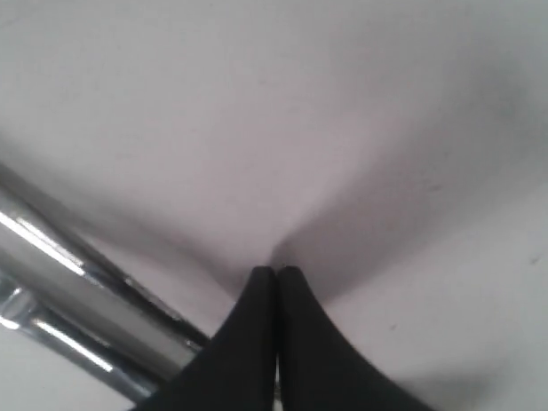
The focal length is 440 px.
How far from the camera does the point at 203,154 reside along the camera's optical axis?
119 millimetres

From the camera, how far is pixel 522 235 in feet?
0.47

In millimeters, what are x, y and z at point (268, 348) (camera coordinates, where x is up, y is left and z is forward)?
(-26, 1, 83)

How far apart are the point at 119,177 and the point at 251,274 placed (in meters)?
0.04

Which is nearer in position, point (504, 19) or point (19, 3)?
point (19, 3)

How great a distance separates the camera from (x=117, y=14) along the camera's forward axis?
0.359ft

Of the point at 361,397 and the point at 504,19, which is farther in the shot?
the point at 504,19

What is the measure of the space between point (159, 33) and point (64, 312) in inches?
3.05

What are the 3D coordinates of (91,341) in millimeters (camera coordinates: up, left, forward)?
(-36, 49, 121)

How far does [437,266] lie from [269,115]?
7.1cm

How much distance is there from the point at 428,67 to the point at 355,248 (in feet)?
0.19

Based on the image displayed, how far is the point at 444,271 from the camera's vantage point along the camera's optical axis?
0.14 meters

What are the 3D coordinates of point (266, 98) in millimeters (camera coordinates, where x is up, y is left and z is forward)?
(30, 2, 120)

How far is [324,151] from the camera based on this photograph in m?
0.13

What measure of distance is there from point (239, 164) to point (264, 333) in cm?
5.2

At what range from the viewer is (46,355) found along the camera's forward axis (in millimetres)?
119

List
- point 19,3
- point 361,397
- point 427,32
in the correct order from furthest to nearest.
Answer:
1. point 427,32
2. point 19,3
3. point 361,397

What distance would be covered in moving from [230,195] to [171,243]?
21 mm

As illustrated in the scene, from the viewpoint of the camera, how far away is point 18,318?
4.56 inches

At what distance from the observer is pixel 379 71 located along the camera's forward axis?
126 mm

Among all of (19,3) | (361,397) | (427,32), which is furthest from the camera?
(427,32)

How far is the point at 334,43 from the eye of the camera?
0.401 ft
